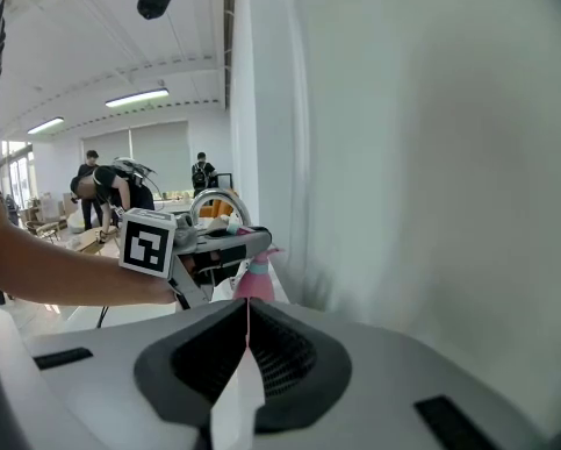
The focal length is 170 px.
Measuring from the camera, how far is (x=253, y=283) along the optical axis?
10.27 inches

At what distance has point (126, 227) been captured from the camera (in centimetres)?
15.3

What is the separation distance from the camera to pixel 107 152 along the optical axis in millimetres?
2399

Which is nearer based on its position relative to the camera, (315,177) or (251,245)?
(251,245)

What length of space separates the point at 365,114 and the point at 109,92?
11.537ft

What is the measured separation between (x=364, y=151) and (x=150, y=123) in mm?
3929

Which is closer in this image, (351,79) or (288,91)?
(351,79)

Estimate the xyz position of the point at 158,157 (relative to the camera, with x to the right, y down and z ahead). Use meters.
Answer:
(-2.371, -1.322, 2.785)

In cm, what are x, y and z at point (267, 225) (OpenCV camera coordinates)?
(-4.7, 0.1, 65.6)

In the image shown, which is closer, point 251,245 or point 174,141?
point 251,245

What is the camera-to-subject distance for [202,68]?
1.738 m

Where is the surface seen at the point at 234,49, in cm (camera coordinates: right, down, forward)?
(-42.4, -187.8, 132.3)

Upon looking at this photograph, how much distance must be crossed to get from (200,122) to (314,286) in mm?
3466

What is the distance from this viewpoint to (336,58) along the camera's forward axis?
0.344 meters

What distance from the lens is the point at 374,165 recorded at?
33.8cm

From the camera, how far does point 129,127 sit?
2.419m

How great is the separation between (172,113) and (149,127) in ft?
1.829

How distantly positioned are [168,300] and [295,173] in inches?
21.77

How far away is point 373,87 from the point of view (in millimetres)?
279

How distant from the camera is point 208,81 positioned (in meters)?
2.197

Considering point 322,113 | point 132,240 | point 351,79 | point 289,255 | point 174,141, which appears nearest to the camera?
point 132,240

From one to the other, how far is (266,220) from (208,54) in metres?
2.628

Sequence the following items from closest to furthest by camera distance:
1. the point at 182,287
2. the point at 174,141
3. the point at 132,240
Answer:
the point at 132,240
the point at 182,287
the point at 174,141
